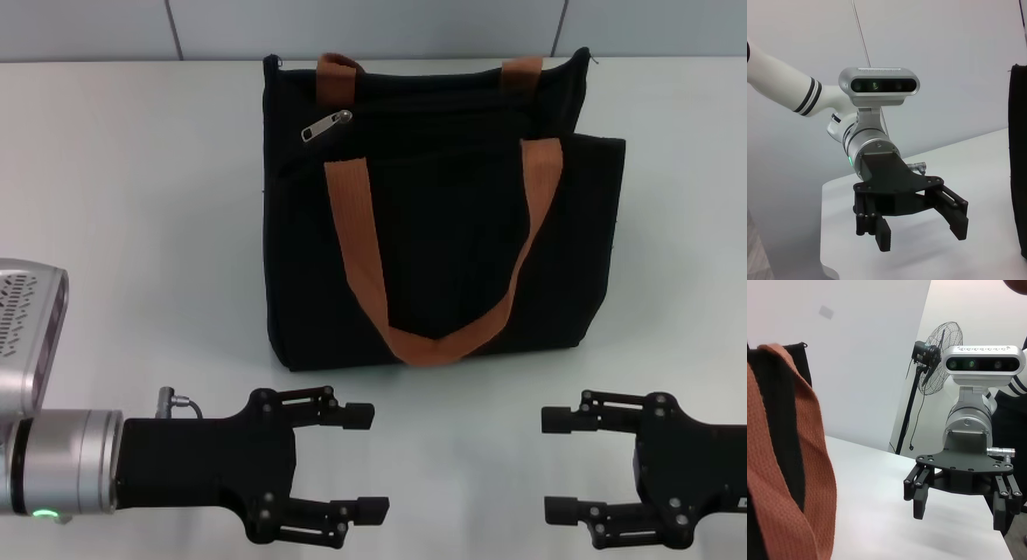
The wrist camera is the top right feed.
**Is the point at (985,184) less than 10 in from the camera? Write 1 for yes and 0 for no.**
0

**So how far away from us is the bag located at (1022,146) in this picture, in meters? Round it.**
0.37

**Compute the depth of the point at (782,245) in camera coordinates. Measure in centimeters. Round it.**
96

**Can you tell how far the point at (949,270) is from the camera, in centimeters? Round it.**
42

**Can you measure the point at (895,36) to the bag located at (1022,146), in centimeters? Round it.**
57

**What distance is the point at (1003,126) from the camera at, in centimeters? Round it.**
96

